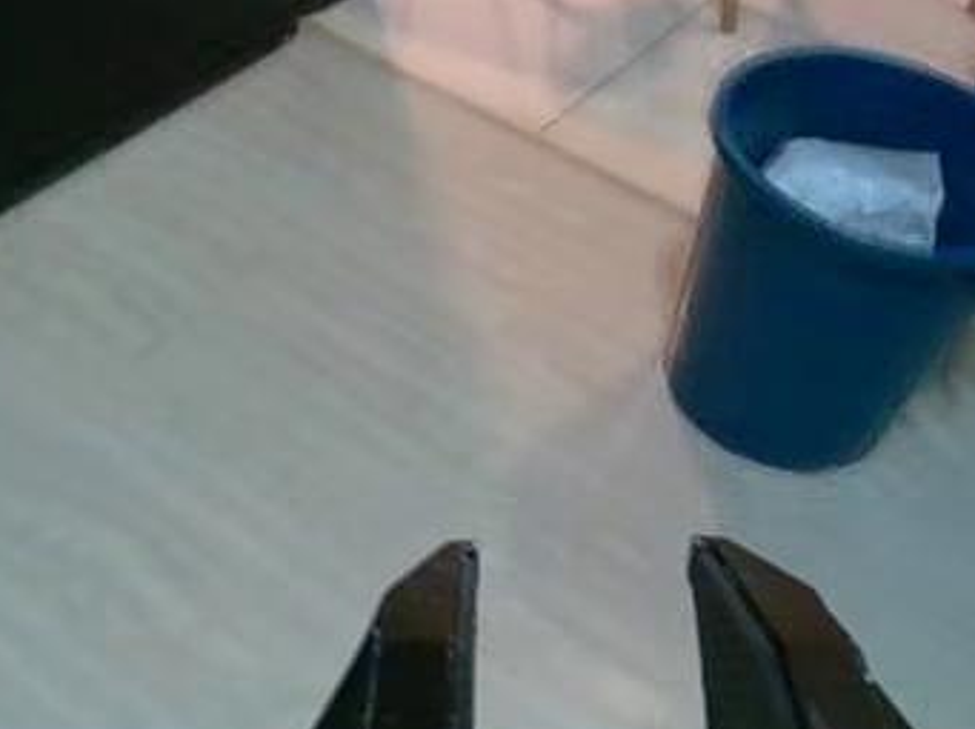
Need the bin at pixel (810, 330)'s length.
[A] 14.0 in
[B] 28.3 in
A
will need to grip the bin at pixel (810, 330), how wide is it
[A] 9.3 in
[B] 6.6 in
A
